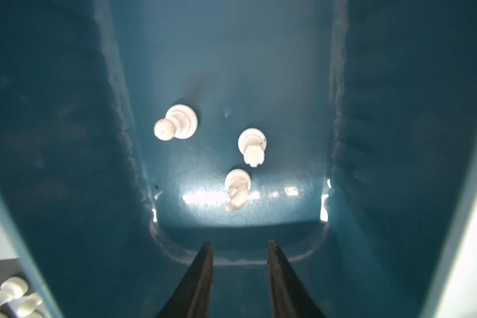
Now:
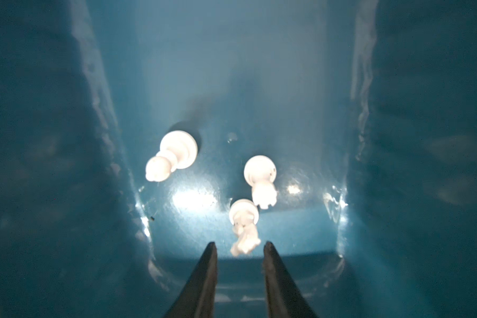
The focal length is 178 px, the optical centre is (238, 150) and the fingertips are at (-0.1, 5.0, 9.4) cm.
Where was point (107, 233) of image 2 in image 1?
[117, 194]
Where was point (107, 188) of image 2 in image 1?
[118, 153]
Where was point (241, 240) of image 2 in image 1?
[234, 197]
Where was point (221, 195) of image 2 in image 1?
[218, 167]
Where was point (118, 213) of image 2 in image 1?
[126, 179]
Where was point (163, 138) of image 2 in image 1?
[168, 110]
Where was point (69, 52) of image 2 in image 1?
[89, 32]
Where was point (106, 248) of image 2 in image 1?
[116, 207]
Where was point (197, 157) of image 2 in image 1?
[197, 130]
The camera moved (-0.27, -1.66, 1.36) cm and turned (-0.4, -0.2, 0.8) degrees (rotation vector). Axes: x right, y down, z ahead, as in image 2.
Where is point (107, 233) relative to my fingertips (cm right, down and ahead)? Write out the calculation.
In image 1: (117, 194)
Lens distortion: small
Corrected for the turn = (117, 194) rotated by (0.4, 0.2, -0.8) degrees = (119, 194)
Parallax in y = 194 - 233 = -39 px
Pixels from centre = 194 - 150 = 44 px
Depth = (focal length × move down - pixels from centre × move ahead) / parallax = (178 × (-1.66) - 44 × 1.36) / (-39) = (-295.48 - 59.84) / (-39) = -355.32 / (-39) = 9.1 cm
Right of the camera ≈ -6.7 cm
Down from the camera ≈ 4.0 cm
From the fingertips = (right, down, depth) - fingertips = (-6.7, 4.0, 9.1) - (-0.1, 5.0, 9.4) = (-6.6, -1.0, -0.3) cm
Between the fingers? no
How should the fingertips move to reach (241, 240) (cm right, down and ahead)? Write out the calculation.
In image 1: (234, 197)
Lens distortion: small
Corrected for the turn = (234, 197) rotated by (0.4, 0.2, -0.8) degrees = (235, 196)
Parallax in y = 196 - 240 = -44 px
Pixels from centre = 196 - 150 = 46 px
Depth = (focal length × move down - pixels from centre × move ahead) / parallax = (178 × (-1.66) - 46 × 1.36) / (-44) = (-295.48 - 62.56) / (-44) = -358.04 / (-44) = 8.1 cm
Right of the camera ≈ 0.1 cm
Down from the camera ≈ 3.9 cm
From the fingertips = (right, down, depth) - fingertips = (0.1, 3.9, 8.1) - (-0.1, 5.0, 9.4) = (0.2, -1.1, -1.3) cm
Between the fingers? maybe
